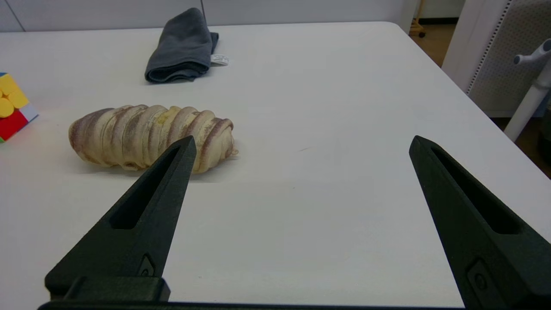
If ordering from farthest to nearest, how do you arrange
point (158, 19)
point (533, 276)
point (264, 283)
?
point (158, 19) > point (264, 283) > point (533, 276)

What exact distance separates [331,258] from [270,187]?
0.093m

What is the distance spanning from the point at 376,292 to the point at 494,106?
1463 millimetres

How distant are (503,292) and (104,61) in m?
0.583

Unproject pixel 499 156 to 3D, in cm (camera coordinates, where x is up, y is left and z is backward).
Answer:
(0.0, -25.6, -31.5)

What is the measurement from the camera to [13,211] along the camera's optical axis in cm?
28.2

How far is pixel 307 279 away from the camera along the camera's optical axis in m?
0.230

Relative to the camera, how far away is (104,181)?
305 mm

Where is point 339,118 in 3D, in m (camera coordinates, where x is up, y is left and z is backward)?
(0.050, -0.083, -0.364)

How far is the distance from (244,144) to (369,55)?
289 millimetres

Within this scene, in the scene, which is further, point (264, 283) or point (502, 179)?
point (502, 179)

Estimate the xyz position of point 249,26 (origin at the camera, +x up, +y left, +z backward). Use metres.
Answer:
(0.270, 0.054, -0.574)

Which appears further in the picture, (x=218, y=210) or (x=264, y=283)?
(x=218, y=210)

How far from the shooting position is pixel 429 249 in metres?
0.244

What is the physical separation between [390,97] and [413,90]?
43 mm

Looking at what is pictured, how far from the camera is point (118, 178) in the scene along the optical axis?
0.307 metres

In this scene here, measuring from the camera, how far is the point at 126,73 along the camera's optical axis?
1.489 ft

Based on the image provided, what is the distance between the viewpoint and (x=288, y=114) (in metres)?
0.371

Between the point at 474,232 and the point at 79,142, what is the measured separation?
0.334m

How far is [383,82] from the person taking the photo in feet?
1.373

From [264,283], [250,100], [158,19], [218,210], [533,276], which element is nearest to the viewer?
[533,276]

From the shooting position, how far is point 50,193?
0.295 m
